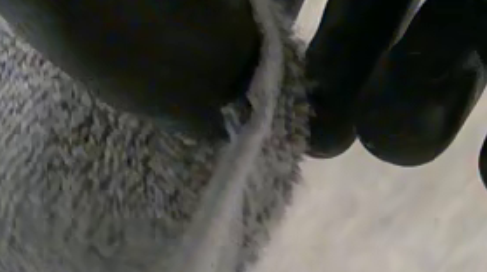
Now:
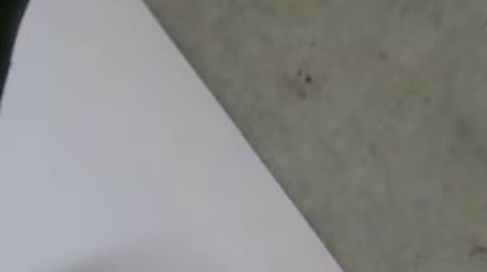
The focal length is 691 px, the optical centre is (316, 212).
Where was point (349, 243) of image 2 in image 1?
out of view
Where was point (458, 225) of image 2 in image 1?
out of view
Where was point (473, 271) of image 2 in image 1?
out of view
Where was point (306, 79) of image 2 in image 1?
out of view
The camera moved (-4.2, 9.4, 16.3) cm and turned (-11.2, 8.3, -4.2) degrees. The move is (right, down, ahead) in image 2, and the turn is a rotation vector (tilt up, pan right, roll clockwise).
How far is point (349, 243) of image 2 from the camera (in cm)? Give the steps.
Same point in image 1: out of view, so can't triangulate
Depth by eye ≈ 60.3 cm
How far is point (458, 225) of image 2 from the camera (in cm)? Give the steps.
Same point in image 1: out of view, so can't triangulate
Depth by eye ≈ 57.2 cm
